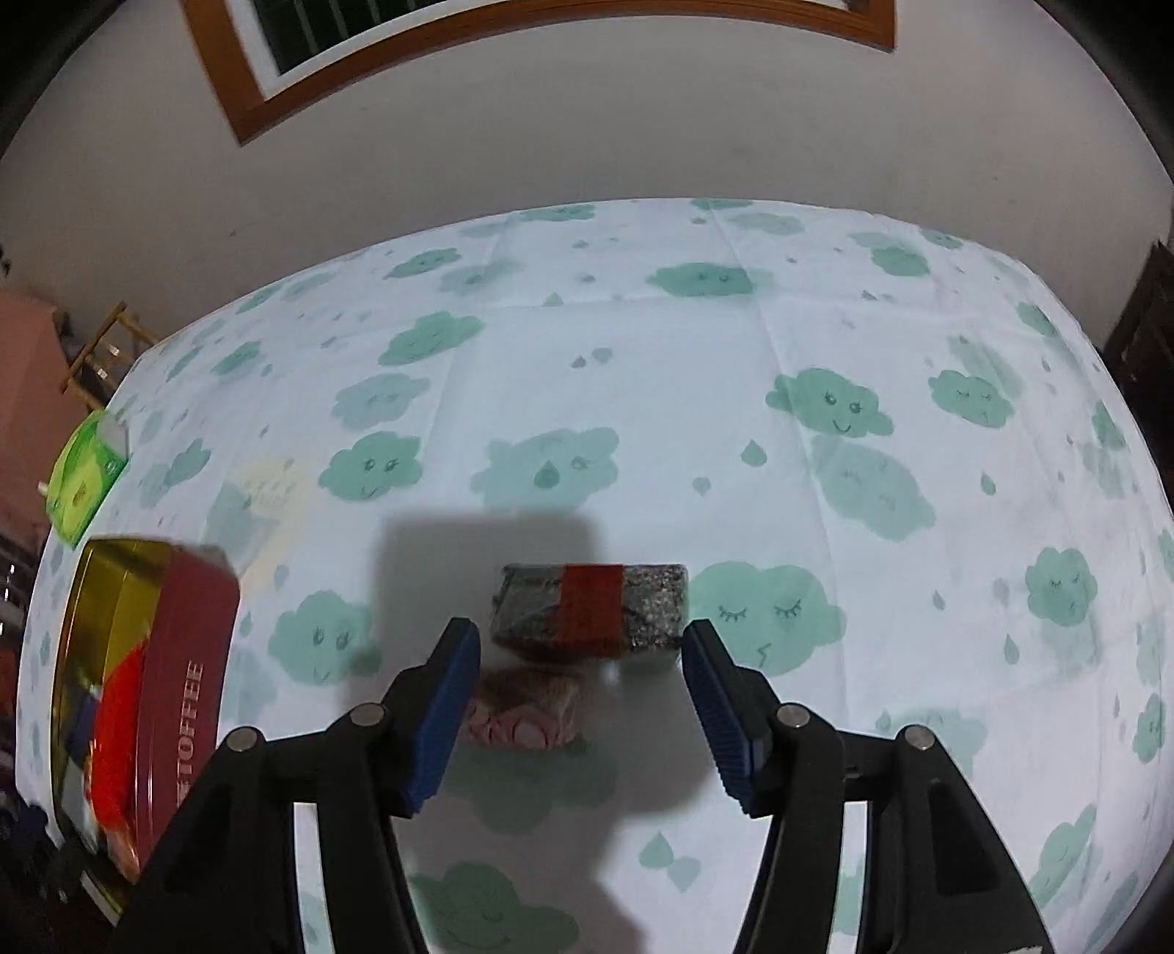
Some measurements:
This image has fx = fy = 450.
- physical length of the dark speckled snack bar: 58 millimetres.
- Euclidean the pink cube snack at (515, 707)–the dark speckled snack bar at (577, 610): 34 millimetres.
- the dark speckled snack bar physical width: 28 millimetres.
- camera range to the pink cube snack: 121 millimetres.
